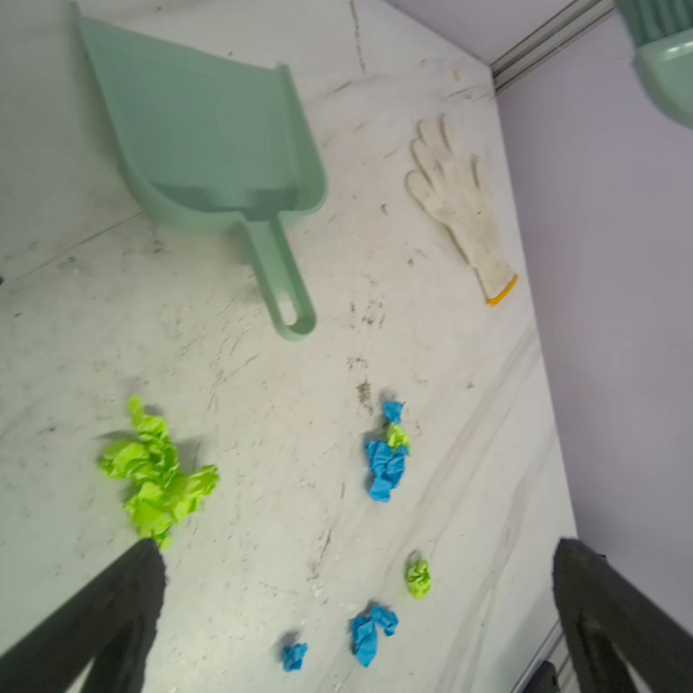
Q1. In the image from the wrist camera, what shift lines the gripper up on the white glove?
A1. right: 118 millimetres / up: 23 millimetres

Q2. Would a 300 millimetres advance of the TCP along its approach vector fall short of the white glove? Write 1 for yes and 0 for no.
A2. 1

